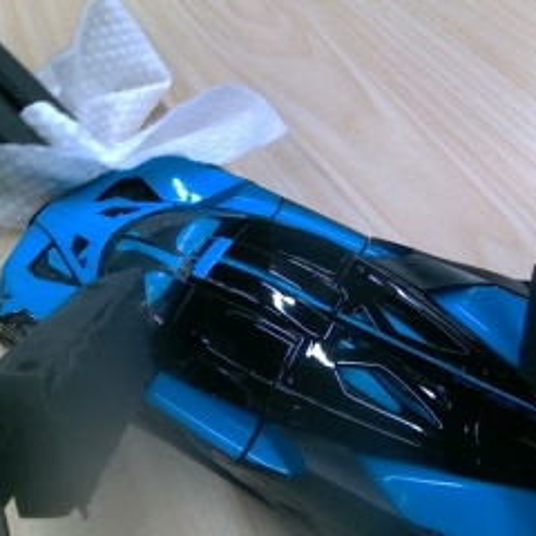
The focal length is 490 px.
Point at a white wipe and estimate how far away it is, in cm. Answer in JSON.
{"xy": [106, 77], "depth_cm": 16.5}
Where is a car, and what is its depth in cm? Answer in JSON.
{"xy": [336, 385], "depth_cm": 9.2}
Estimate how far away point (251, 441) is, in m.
0.093
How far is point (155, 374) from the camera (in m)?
0.095
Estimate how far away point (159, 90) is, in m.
0.175
